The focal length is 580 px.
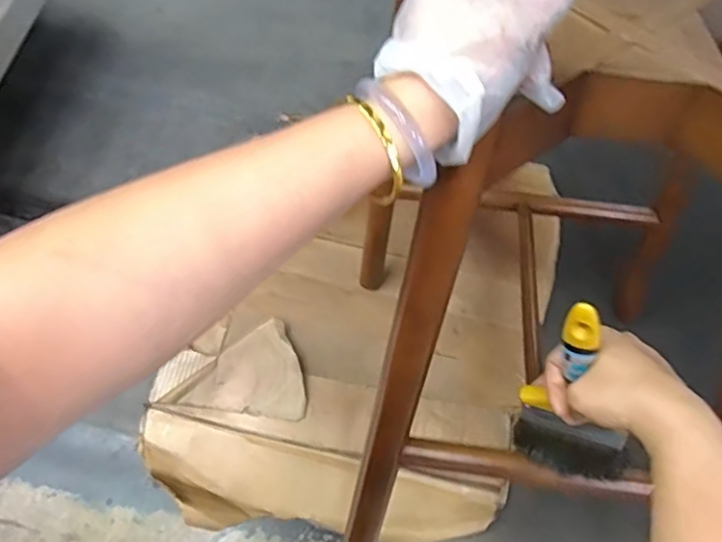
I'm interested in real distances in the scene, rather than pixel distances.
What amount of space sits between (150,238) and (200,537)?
1.20m

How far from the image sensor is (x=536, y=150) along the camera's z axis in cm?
41.4

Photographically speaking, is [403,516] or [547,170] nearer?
[403,516]

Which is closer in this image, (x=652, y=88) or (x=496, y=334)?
(x=652, y=88)

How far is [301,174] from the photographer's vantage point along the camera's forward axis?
0.966 ft

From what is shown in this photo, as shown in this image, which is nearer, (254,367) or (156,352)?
(156,352)

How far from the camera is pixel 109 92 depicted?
1.73 metres

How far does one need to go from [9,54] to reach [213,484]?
1039 millimetres

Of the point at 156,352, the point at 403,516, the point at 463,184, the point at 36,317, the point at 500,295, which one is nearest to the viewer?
the point at 36,317

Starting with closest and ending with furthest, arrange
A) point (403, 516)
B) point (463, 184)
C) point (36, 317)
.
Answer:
1. point (36, 317)
2. point (463, 184)
3. point (403, 516)

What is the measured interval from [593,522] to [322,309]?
1.821 ft

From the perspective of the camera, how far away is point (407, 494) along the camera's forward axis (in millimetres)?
949

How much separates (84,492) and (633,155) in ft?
4.40

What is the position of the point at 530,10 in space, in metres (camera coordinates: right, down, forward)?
(0.085, -0.130, 0.286)

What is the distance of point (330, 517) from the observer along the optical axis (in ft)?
3.05

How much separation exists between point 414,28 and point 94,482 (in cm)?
133.5

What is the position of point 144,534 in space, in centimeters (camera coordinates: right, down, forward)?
(-47.3, 57.8, 130.1)

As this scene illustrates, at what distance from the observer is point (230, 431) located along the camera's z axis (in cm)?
97.6

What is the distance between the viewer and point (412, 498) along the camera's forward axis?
944mm

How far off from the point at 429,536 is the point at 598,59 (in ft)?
2.50

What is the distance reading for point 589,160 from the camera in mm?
1060

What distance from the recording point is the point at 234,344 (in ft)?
3.34

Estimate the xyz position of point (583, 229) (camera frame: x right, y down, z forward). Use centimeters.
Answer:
(40.2, -7.6, 102.7)
